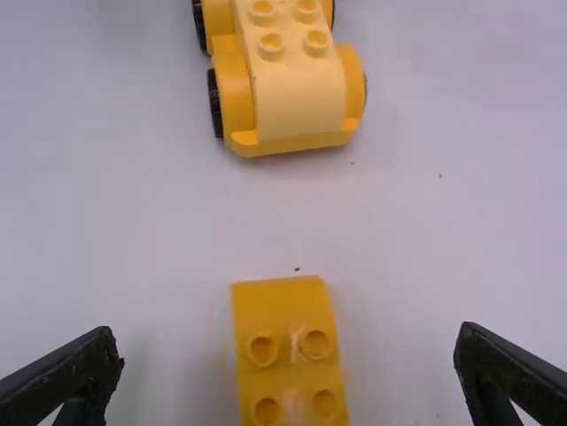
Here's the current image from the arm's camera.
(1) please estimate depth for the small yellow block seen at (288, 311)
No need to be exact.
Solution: 104 mm
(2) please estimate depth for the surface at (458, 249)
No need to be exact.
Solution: 144 mm
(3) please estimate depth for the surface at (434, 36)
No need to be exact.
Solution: 187 mm
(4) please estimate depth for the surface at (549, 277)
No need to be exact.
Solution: 144 mm
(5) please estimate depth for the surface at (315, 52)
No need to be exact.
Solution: 119 mm
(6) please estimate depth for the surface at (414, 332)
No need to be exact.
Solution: 130 mm
